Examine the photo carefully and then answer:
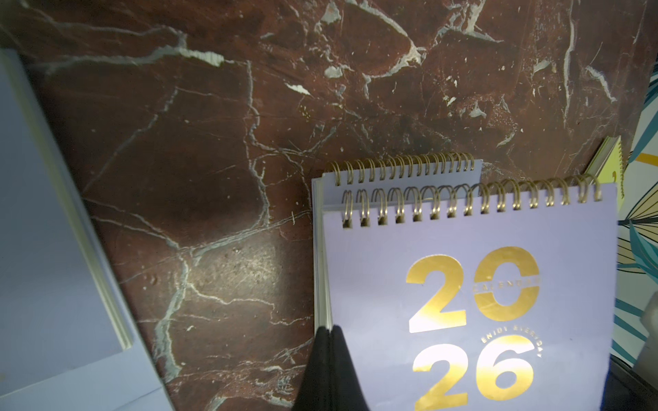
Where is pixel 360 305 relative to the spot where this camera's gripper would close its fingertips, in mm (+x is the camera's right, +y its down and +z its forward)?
(16, -4, 18)

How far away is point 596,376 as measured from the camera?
0.132m

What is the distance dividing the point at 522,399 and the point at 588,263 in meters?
0.081

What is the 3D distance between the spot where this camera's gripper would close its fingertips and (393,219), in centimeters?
5.6

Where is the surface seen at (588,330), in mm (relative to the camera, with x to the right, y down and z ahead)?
(142, 64, 125)

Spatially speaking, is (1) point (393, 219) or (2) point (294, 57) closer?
(1) point (393, 219)

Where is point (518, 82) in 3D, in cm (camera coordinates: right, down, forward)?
(20.2, -12.1, 24.3)

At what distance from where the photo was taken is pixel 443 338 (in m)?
0.121

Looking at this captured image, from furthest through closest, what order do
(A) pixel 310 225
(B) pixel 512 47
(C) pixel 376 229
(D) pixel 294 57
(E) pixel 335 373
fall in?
(B) pixel 512 47
(A) pixel 310 225
(D) pixel 294 57
(C) pixel 376 229
(E) pixel 335 373

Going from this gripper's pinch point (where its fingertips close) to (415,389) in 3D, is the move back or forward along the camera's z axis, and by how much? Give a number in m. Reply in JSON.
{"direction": "forward", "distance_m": 0.027}

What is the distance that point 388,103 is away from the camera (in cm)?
17.8

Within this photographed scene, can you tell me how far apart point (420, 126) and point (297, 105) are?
10.9 cm

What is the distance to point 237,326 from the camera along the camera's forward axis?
160 mm

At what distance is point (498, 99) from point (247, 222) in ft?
0.868

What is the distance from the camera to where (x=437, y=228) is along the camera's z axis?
4.39 inches

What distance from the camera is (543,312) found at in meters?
0.123

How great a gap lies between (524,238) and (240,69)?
0.174m

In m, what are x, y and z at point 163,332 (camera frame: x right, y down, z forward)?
(-0.100, 0.073, 0.140)

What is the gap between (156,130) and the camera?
120 mm

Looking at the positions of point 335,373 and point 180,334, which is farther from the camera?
point 180,334

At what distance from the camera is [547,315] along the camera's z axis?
0.406 ft

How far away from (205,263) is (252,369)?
88 mm

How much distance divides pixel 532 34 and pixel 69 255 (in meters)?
0.401

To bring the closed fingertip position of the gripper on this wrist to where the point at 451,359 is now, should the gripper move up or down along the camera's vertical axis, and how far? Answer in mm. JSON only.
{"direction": "down", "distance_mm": 27}

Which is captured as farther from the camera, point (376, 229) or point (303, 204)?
point (303, 204)

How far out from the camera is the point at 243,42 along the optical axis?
0.425 feet

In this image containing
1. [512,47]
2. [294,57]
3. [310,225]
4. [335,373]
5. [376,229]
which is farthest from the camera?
[512,47]
